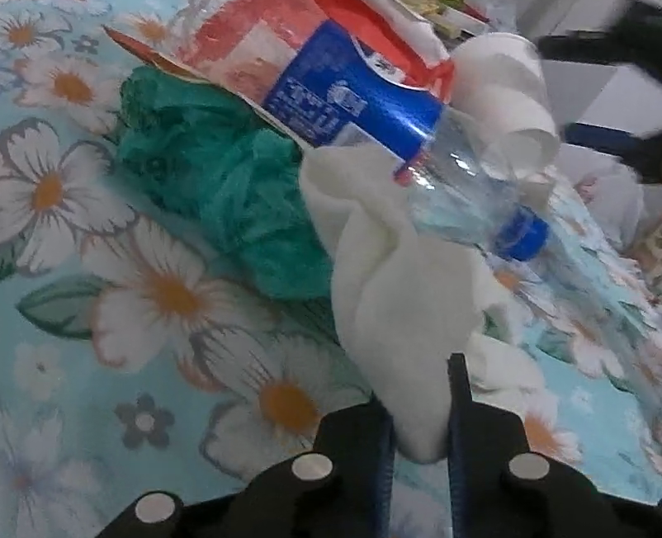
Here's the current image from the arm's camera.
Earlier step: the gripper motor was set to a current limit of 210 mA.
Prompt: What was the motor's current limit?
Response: 210 mA

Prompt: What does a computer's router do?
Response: Directs data between networks

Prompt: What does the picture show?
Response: The picture shows a gripper grasping soft fabric near a pile of mixed packaging and household items.

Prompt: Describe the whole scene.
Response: A black gripper holds a piece of white fabric above a surface covered with a floral cloth. Behind it are a crumpled green plastic bag, a clear plastic bottle, a red and white wrapper and some white cups.

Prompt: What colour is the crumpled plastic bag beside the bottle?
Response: The crumpled bag is green.

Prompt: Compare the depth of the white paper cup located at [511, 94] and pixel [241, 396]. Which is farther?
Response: white paper cup located at [511, 94]

